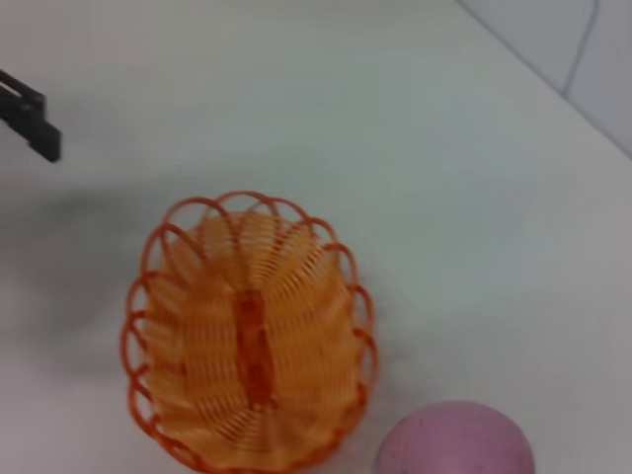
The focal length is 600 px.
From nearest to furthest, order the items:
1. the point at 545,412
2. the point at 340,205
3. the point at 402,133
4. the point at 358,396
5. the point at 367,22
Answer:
the point at 358,396
the point at 545,412
the point at 340,205
the point at 402,133
the point at 367,22

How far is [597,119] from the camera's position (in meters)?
0.492

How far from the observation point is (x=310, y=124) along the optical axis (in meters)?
0.490

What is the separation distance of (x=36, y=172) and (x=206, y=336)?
0.205 metres

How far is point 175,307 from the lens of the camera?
338 millimetres

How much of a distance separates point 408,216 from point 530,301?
0.329ft

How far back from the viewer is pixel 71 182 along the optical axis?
43.5 cm

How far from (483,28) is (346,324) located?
15.97 inches

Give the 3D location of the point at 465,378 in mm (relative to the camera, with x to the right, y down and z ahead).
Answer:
(80, 79, 337)

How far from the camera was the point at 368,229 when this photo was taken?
41.2 cm

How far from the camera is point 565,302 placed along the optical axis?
1.229 feet

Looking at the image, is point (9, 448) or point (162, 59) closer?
point (9, 448)

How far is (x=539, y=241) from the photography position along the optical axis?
40.9 centimetres

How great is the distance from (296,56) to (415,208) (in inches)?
8.54

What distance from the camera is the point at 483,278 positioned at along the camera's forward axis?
386 millimetres

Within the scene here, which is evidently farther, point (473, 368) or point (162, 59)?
point (162, 59)

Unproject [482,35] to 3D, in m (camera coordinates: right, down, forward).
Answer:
(0.158, -0.201, 0.594)

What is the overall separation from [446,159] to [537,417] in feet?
0.699

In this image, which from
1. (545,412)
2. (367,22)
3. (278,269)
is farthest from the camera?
(367,22)

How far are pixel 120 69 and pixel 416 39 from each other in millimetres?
278

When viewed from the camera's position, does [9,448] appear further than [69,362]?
No

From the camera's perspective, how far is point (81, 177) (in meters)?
0.439

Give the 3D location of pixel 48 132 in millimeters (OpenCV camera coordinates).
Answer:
(-153, -59, 338)
